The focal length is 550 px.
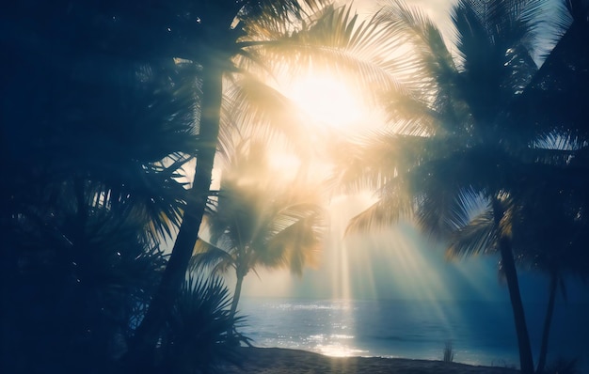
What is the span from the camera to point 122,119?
7.10 metres

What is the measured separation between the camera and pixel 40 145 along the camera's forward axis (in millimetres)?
6879

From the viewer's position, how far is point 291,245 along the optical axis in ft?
66.5

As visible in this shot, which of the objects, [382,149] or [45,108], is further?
[382,149]

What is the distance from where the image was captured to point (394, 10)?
12273 millimetres

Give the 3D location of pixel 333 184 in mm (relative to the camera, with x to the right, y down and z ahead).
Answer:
(891, -54, 12445)

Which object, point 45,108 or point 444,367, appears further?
point 444,367

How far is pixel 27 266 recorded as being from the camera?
6.38 m

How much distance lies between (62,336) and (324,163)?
6.07 metres

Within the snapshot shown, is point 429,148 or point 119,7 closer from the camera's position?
point 119,7

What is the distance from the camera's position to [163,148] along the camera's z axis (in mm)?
7289

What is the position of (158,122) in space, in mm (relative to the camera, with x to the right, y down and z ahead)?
(-1806, -856, 7242)

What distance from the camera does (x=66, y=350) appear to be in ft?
20.5

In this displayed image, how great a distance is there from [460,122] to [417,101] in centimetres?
108

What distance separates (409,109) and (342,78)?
3459 millimetres

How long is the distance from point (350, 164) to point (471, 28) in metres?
3.90

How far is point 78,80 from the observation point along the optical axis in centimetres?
726

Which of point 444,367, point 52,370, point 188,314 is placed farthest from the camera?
point 444,367

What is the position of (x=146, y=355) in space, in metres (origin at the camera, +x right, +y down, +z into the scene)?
(-1.94, 2.21, 7.12)

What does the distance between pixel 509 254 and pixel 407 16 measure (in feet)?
19.1

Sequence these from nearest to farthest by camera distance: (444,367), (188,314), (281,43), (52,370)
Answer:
(52,370)
(188,314)
(281,43)
(444,367)

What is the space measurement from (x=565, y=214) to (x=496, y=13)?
4.42 meters

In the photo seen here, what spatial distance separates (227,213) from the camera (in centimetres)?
1919
